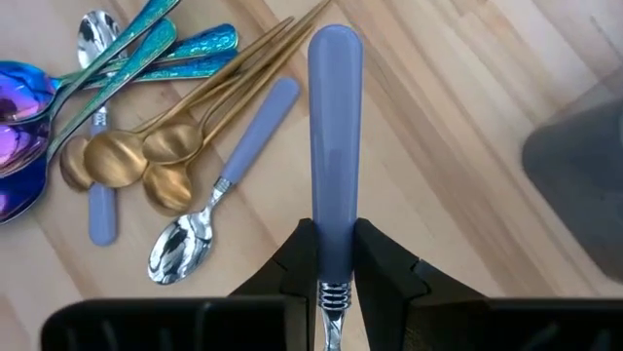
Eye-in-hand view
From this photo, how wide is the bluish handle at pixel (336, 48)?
15 mm
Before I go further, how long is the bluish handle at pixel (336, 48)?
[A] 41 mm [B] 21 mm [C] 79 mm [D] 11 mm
C
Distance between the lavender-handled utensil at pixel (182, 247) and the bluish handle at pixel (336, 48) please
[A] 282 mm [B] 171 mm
B
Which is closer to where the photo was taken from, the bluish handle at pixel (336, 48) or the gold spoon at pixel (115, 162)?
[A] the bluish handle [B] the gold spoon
A
